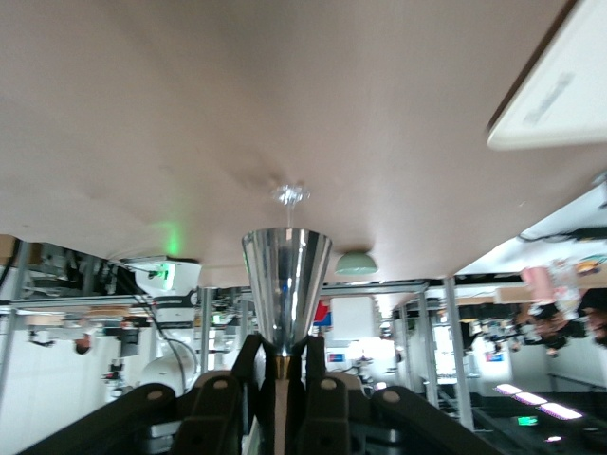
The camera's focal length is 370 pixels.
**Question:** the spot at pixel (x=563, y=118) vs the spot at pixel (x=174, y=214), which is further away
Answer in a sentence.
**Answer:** Of the spot at pixel (x=563, y=118) and the spot at pixel (x=174, y=214), the one farther from the camera is the spot at pixel (x=174, y=214).

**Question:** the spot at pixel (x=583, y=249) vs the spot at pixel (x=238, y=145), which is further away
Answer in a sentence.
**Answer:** Of the spot at pixel (x=583, y=249) and the spot at pixel (x=238, y=145), the one farther from the camera is the spot at pixel (x=583, y=249).

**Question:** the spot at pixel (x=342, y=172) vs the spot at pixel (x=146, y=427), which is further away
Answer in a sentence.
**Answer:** Of the spot at pixel (x=342, y=172) and the spot at pixel (x=146, y=427), the one farther from the camera is the spot at pixel (x=342, y=172).

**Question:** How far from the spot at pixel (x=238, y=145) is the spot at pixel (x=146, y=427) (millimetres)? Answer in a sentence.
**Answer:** The 3D distance between the spot at pixel (x=146, y=427) and the spot at pixel (x=238, y=145) comes to 395 millimetres.

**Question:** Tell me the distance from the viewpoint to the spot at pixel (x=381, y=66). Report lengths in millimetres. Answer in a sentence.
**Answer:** The spot at pixel (x=381, y=66) sits 328 millimetres from the camera.

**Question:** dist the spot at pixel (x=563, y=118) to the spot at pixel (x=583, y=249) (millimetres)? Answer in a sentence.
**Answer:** The distance from the spot at pixel (x=563, y=118) to the spot at pixel (x=583, y=249) is 1054 millimetres.

